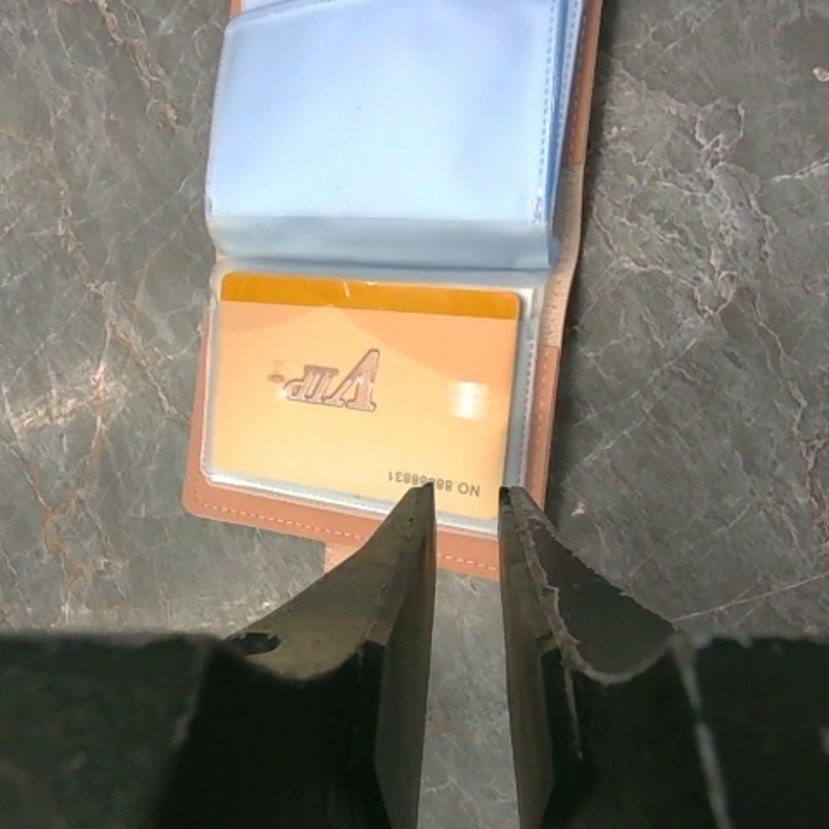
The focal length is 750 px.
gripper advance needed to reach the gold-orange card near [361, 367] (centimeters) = 4.6
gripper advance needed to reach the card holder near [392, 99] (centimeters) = 8.6
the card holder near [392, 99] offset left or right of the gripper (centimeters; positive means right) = -1.7
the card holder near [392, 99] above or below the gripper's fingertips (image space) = above
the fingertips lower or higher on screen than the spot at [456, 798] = higher
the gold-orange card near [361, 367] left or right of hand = left
